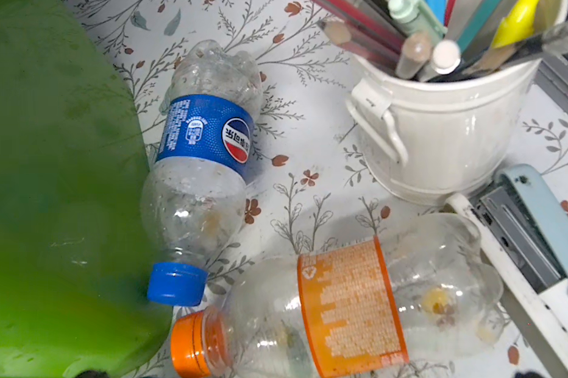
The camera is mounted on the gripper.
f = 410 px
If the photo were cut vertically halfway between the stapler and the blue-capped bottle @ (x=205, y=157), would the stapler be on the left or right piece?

Right.

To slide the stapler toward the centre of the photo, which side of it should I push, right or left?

Right.

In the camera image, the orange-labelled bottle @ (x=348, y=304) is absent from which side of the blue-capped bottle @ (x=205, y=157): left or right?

Left.

